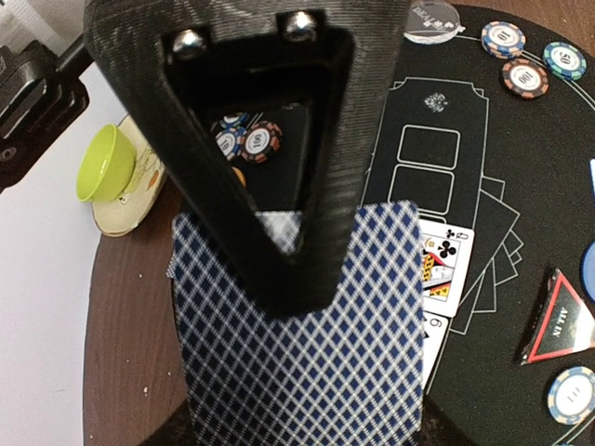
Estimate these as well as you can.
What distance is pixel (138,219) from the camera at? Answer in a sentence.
Seen from the camera, pixel (138,219) lies at a depth of 12.8 in.

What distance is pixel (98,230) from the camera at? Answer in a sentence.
Seen from the camera, pixel (98,230) lies at a depth of 16.1 in.

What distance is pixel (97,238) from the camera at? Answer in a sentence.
Seen from the camera, pixel (97,238) lies at a depth of 16.1 in.

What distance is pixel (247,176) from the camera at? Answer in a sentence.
Seen from the camera, pixel (247,176) lies at a depth of 11.5 in.

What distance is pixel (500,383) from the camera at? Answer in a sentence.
Seen from the camera, pixel (500,383) lies at a depth of 6.5 in.

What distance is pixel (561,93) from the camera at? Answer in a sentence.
Seen from the camera, pixel (561,93) lies at a depth of 7.0 in.

